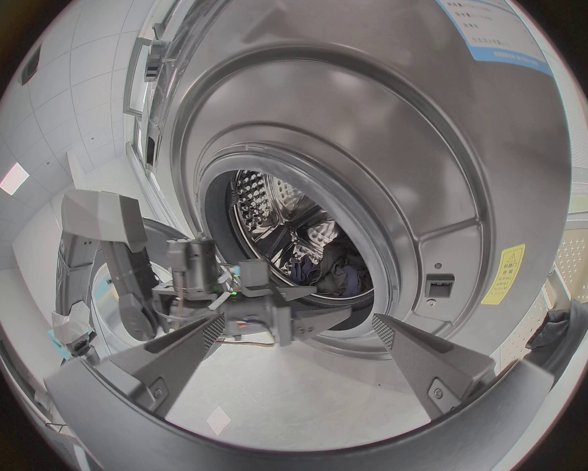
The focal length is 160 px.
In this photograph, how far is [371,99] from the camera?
5.9 centimetres

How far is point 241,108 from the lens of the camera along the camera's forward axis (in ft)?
0.33

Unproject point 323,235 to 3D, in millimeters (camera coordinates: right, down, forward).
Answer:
(102, 2, 537)

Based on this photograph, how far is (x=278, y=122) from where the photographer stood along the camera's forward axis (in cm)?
9.7

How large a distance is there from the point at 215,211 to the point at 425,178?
280mm

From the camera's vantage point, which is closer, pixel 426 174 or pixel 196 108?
pixel 426 174

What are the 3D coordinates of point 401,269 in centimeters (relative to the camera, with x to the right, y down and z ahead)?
(8.3, 2.6, 10.7)

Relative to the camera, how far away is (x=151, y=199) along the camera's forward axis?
2556 millimetres

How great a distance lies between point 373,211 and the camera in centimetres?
9.7

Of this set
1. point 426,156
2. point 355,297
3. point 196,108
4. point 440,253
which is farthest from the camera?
point 355,297

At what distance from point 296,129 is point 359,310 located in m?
0.27

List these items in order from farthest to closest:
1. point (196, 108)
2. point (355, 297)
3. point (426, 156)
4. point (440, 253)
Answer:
point (355, 297)
point (196, 108)
point (440, 253)
point (426, 156)

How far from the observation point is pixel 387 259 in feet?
0.35

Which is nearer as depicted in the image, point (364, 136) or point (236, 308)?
point (364, 136)

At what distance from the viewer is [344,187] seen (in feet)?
0.32

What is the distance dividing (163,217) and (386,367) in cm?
382.5

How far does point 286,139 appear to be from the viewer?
3.99 inches

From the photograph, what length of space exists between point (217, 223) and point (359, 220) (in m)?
0.26

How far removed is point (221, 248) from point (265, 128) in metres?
0.26

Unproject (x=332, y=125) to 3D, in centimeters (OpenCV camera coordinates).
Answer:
(2.2, -6.3, 8.0)

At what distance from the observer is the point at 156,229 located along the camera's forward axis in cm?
26.4

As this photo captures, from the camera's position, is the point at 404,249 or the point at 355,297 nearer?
the point at 404,249

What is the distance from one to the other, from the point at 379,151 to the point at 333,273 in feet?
0.99
